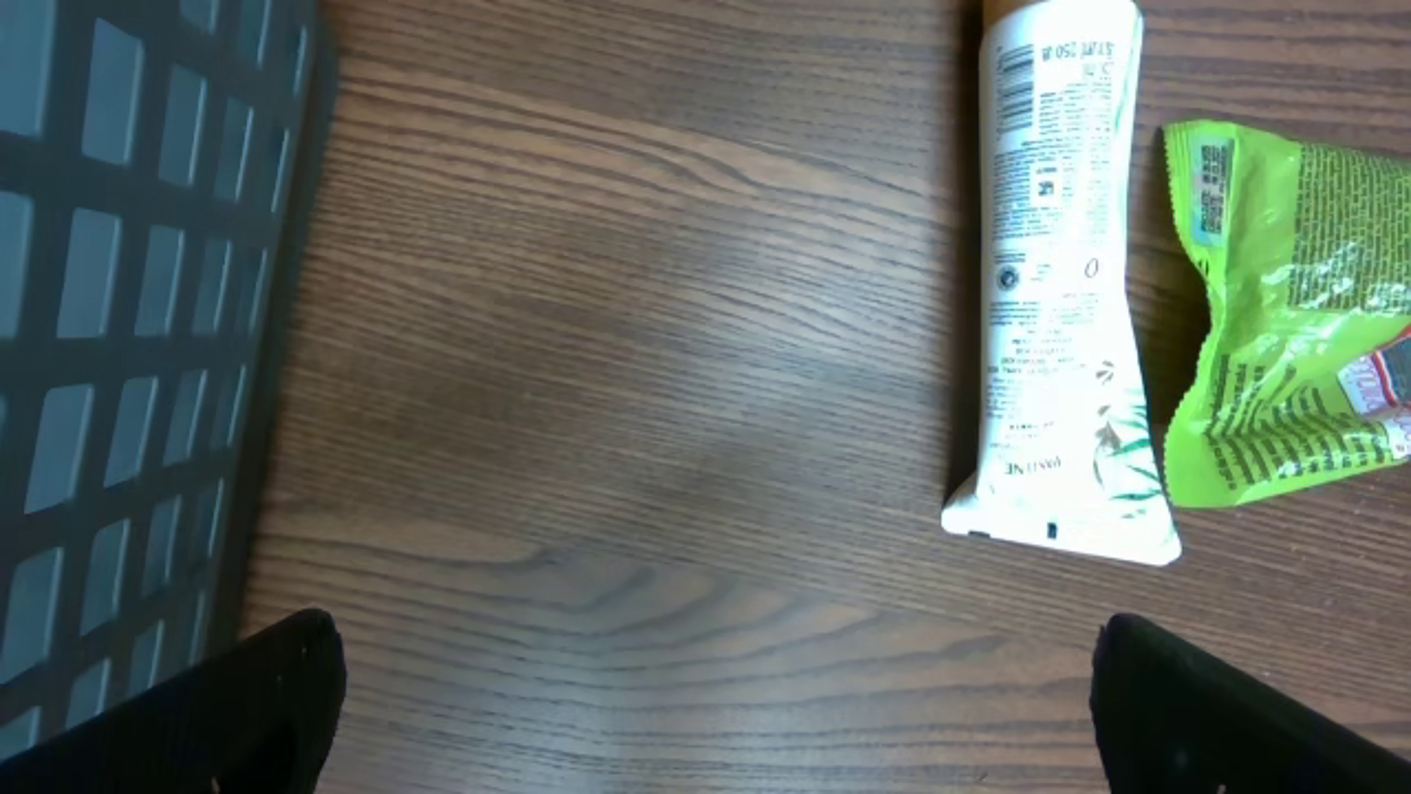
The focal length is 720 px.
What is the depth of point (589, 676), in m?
0.28
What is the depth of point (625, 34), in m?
0.26
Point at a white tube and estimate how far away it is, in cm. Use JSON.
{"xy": [1061, 492], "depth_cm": 24.1}
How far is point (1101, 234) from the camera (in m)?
0.23
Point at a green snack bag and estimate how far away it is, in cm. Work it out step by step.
Position in the image: (1290, 420)
Edge pixels: (1287, 139), (1289, 490)
Span in pixels = √((1289 − 1287)² + (490 − 139)²) = 351 px
Physical span ≈ 12.6 cm
Distance from the camera = focal length × physical span ÷ span in pixels = 720 × 12.6 ÷ 351 = 25.8 cm
